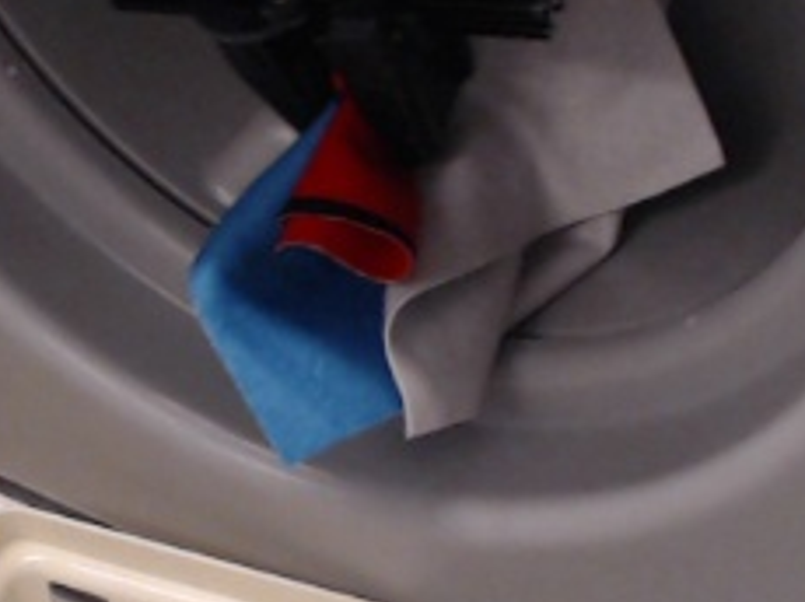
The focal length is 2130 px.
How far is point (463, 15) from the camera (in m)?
0.407
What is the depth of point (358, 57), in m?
0.415
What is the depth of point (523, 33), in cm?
40.5
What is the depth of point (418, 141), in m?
0.443
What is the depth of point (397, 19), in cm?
40.4
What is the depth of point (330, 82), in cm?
45.3
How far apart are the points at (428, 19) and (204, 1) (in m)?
0.046
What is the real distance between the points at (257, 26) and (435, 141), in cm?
4.5
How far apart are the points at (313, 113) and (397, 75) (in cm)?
3.6
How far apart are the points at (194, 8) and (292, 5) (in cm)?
2.0
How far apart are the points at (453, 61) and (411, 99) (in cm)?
2.9
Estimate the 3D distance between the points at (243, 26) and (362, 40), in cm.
2.7
